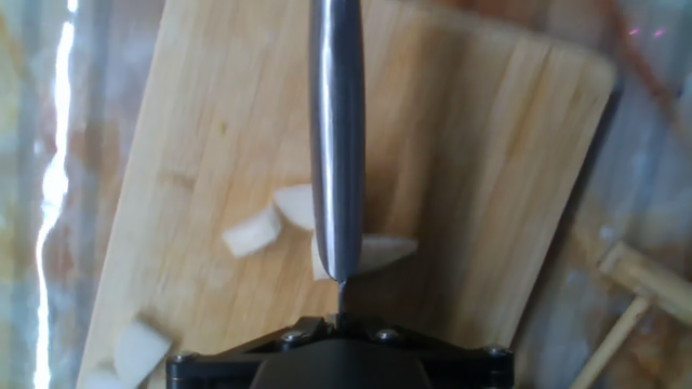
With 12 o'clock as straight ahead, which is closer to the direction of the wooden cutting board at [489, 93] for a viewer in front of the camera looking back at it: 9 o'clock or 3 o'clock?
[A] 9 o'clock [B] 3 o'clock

A

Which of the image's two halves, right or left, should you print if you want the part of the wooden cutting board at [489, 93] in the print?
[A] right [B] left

A

